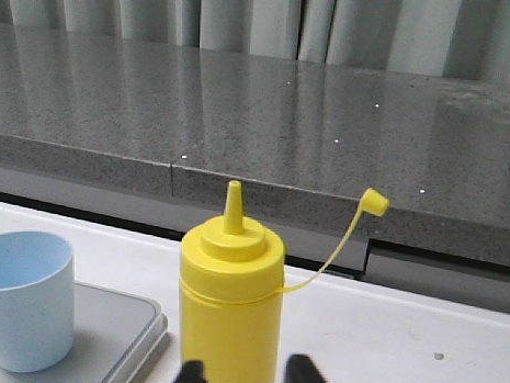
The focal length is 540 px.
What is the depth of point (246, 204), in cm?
57.5
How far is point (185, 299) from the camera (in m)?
0.304
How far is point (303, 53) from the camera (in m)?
1.101
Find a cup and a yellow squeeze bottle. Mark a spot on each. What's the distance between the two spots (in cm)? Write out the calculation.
Cup: pixel (14, 277), depth ~ 39.4 cm
Yellow squeeze bottle: pixel (231, 266), depth ~ 29.2 cm
Difference in the image plane ~ 16.0 cm
Depth difference = 39.4 - 29.2 = 10.2 cm
Total distance = sqrt(difference in the image plane**2 + depth difference**2) = sqrt(16.0**2 + 10.2**2) = 19.0 cm
